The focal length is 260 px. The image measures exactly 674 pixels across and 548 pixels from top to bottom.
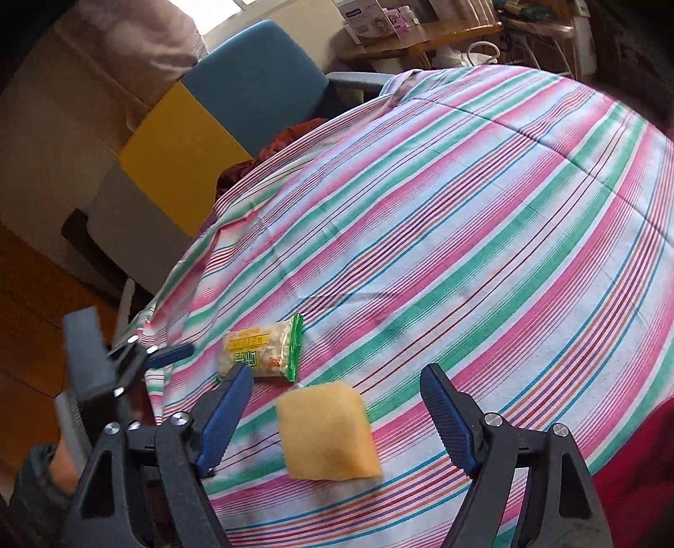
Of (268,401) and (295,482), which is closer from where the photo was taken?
(295,482)

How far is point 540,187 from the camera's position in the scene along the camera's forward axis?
166mm

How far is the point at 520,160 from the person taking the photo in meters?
0.189

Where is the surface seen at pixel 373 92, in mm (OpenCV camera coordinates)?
(93, -490, 481)

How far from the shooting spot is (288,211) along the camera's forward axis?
1.098 ft

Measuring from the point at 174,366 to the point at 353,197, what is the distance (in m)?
0.323

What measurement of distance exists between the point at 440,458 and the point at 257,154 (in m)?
0.900

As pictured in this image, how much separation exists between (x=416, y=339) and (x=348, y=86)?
2.476 ft

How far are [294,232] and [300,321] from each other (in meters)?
0.123

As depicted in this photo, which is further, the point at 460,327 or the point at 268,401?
the point at 268,401

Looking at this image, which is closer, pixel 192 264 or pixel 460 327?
pixel 460 327

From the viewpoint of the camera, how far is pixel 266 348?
0.219m

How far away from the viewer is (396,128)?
0.306 metres

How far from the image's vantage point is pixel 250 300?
0.294 metres

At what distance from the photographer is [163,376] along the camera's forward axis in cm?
34.4

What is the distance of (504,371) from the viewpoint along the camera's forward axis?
0.135 m

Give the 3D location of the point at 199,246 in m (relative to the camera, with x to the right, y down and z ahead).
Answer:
(-0.213, -0.076, 0.362)

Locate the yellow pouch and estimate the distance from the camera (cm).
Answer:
(327,430), 14.4 cm

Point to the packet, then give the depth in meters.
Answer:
[260, 350], 0.221 meters
